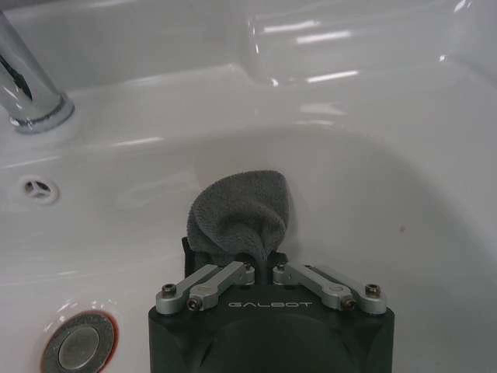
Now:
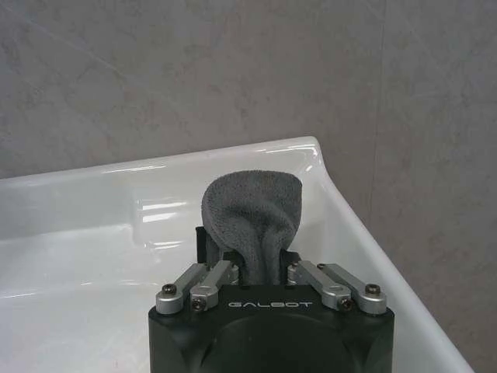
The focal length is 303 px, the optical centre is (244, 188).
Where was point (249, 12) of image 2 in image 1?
out of view
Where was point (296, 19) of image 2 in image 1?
out of view
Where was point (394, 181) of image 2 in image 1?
out of view
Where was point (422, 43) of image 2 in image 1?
out of view
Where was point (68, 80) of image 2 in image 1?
out of view
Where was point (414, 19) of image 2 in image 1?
out of view
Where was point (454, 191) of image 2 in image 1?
out of view
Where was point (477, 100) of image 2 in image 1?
out of view
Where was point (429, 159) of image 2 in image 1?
out of view
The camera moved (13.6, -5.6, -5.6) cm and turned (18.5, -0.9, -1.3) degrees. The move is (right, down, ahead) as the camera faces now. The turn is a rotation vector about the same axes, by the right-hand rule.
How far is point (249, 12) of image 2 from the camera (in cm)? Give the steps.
Same point in image 1: out of view, so can't triangulate
Estimated depth ≈ 28.4 cm
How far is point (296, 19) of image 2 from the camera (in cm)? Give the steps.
Same point in image 1: out of view, so can't triangulate
Estimated depth ≈ 29.0 cm
